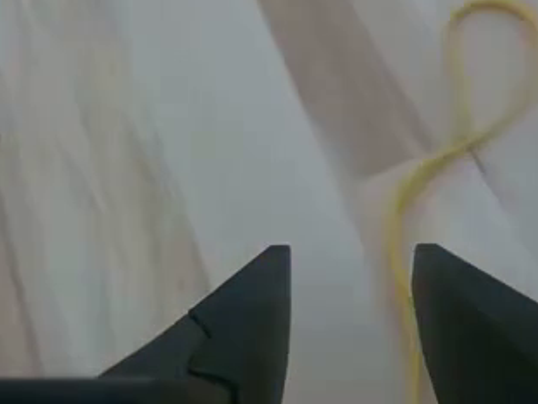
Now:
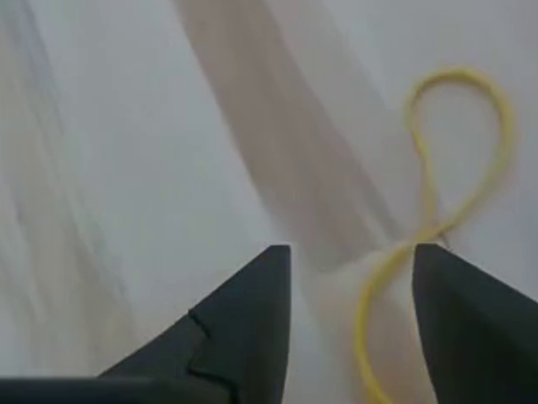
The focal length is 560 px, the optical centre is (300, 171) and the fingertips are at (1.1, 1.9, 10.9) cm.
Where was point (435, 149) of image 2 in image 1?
[470, 71]
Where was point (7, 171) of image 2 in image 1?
[72, 80]
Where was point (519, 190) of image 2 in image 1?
out of view
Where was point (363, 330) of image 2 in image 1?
[396, 230]
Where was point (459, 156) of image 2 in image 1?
[493, 78]
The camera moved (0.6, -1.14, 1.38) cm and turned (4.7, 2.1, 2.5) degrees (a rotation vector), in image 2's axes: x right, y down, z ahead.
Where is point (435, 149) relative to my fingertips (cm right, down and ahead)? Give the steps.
Same point in image 1: (470, 71)
Lens distortion: small
Without the rotation = (470, 71) rotated by (-4.7, -2.1, -2.5) degrees = (443, 112)
Disparity in y = 112 - 149 = -37 px
Pixels from centre = 112 - 171 = -59 px
Depth = (focal length × move down - pixels from centre × move ahead) / disparity = (560 × (-1.14) - (-59) × 1.38) / (-37) = (-638.4 - (-81.42)) / (-37) = -556.98 / (-37) = 15.1 cm
Right of the camera = (x - centre x) × depth / focal length = (435 - 300) × 15.1 / 560 = 3.6 cm
Down from the camera = (y - centre y) × depth / focal length = (149 - 171) × 15.1 / 560 = -0.6 cm
From the fingertips = (right, down, depth) - fingertips = (3.6, -0.6, 15.1) - (1.1, 1.9, 10.9) = (2.5, -2.5, 4.2) cm
Between the fingers? no
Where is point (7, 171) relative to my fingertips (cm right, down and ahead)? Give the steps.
Same point in image 1: (72, 80)
Lens distortion: small
Without the rotation = (72, 80) rotated by (-4.7, -2.1, -2.5) degrees = (47, 136)
Disparity in x = 47 - 7 = 40 px
Pixels from centre = 47 - 300 = -253 px
Depth = (focal length × move right - pixels from centre × move ahead) / disparity = (560 × 0.6 - (-253) × 1.38) / 40 = (336 - (-349.14)) / 40 = 685.14 / 40 = 17.1 cm
Right of the camera = (x - centre x) × depth / focal length = (7 - 300) × 17.1 / 560 = -8.9 cm
Down from the camera = (y - centre y) × depth / focal length = (171 - 171) × 17.1 / 560 = 0.0 cm
From the fingertips = (right, down, depth) - fingertips = (-8.9, 0.0, 17.1) - (1.1, 1.9, 10.9) = (-10.0, -1.9, 6.2) cm
Between the fingers? no
